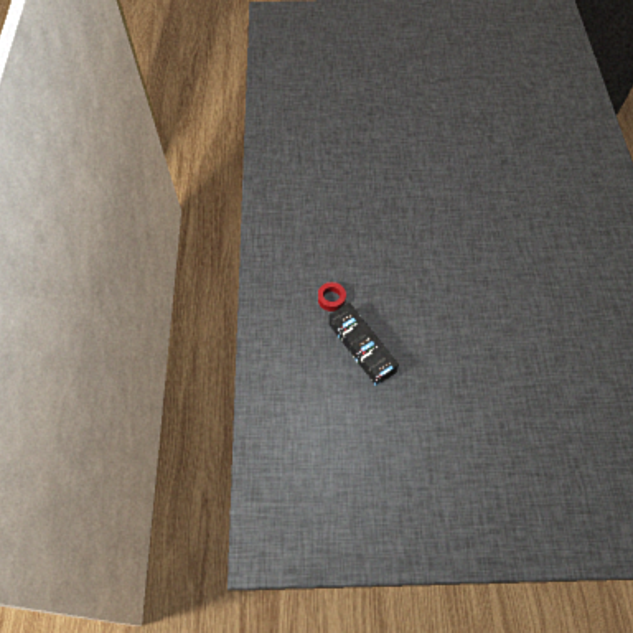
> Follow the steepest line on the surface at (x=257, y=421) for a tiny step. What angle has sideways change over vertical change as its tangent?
90°
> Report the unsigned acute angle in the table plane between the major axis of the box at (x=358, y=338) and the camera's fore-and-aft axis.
33°
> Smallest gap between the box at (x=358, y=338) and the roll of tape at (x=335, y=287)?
0.014 metres
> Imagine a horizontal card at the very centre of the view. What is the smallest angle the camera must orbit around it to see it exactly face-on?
29°
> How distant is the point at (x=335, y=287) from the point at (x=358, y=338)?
0.122 metres
